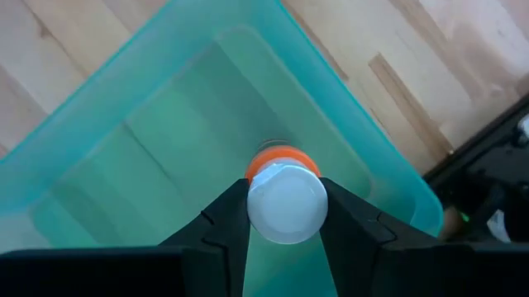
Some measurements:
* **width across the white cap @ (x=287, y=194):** 28 mm
